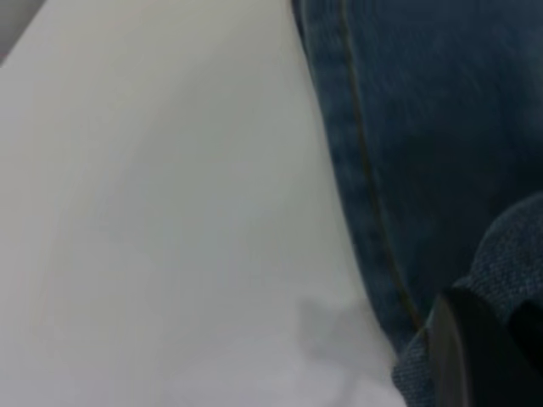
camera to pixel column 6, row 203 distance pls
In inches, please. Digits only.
10.3
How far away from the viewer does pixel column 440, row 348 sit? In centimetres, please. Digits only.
11.3
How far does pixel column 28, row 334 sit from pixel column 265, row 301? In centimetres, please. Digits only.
12.2
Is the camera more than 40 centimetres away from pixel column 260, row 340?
No
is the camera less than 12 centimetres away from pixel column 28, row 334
No
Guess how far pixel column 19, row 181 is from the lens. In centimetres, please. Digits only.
26.0
